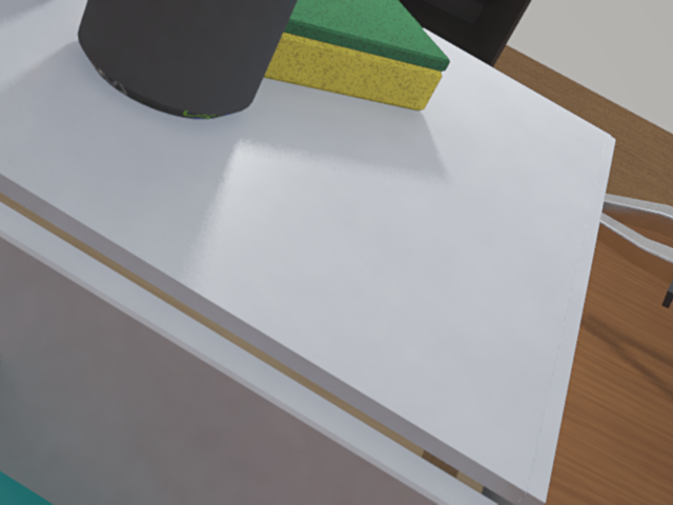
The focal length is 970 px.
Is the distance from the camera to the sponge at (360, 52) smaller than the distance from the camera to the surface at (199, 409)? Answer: no
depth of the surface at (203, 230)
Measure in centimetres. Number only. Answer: 27.5
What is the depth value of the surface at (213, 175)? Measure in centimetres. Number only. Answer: 30.2
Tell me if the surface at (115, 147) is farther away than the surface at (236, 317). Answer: yes
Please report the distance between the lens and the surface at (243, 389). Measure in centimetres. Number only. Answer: 24.4
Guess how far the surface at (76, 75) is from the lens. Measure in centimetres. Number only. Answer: 31.5
